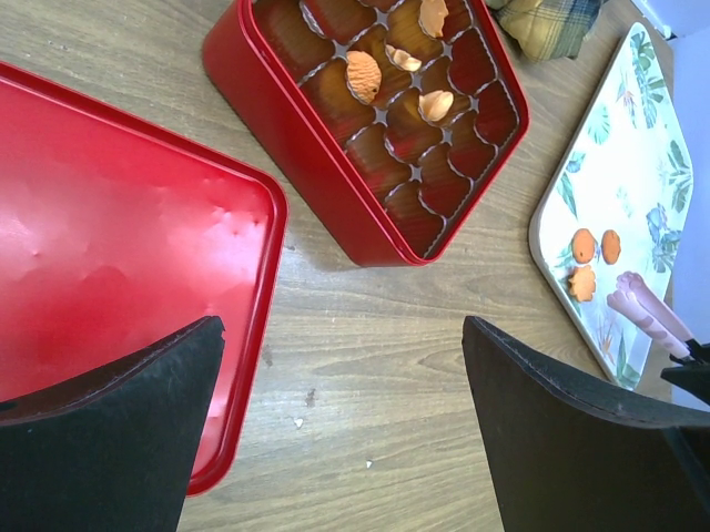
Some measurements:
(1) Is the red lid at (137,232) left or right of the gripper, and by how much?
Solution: Left 109 millimeters.
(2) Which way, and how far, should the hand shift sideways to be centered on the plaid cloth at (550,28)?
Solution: Right 189 millimeters.
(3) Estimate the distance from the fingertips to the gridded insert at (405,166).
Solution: 159 millimeters.
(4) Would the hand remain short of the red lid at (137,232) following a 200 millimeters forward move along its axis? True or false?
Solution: False.
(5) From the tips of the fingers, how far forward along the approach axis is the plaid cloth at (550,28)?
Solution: 355 millimeters.
